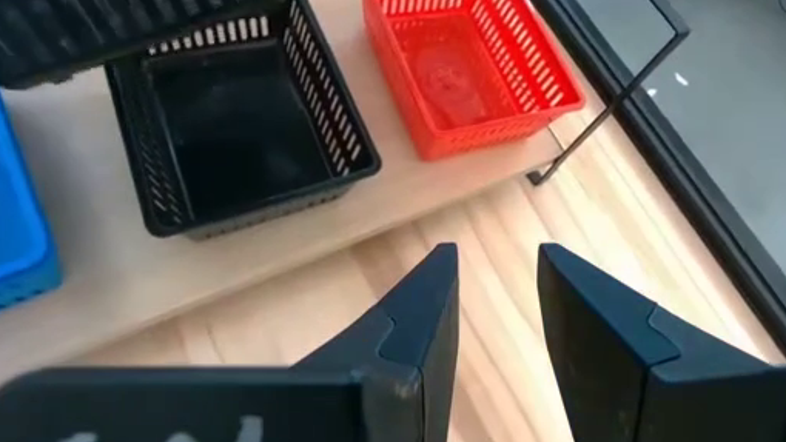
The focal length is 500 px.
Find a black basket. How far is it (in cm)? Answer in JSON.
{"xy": [239, 127], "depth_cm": 31.3}
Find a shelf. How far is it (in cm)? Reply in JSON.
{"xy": [415, 199], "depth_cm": 32.7}
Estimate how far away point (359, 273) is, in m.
0.336
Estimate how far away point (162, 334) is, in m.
0.286
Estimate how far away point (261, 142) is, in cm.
31.3
